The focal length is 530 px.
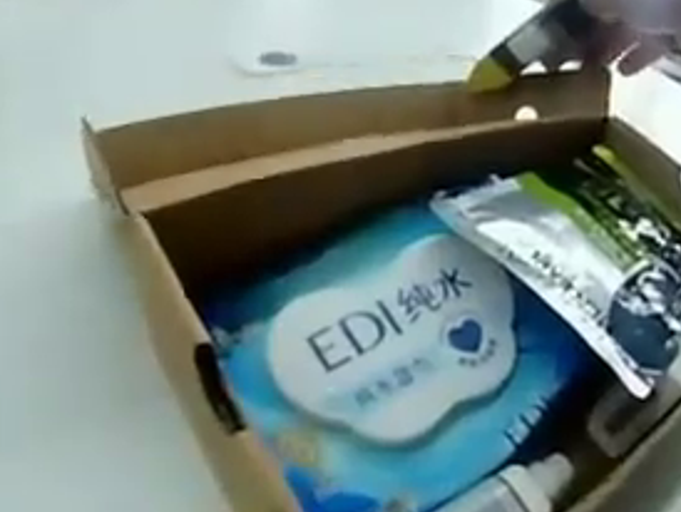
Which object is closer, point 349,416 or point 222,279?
point 349,416

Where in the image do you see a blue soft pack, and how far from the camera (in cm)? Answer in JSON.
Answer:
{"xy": [391, 374], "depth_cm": 19.9}

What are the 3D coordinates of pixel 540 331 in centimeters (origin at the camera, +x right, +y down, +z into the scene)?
(8.7, 3.2, 21.5)

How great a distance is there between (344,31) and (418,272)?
47.1 cm

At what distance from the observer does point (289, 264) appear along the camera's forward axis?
22.4cm

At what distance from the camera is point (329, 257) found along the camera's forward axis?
0.23 meters

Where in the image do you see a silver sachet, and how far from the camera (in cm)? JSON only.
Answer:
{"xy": [565, 272], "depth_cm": 20.8}

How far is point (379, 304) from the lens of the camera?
21.6 centimetres

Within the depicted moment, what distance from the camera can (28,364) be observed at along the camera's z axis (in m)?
0.22

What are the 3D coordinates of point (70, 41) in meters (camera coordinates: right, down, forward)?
(-0.315, -0.261, 0.526)

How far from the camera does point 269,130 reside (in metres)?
0.35

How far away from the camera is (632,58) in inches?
12.68

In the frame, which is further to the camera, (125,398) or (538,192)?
(538,192)

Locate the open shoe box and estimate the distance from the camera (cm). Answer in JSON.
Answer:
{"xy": [229, 192], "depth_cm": 18.9}

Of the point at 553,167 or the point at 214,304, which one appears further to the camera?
the point at 553,167

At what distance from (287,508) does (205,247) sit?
0.12m

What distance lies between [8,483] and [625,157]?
0.38 metres

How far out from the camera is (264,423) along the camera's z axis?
183 millimetres

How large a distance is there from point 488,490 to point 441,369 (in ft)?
0.17

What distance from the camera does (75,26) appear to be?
571mm
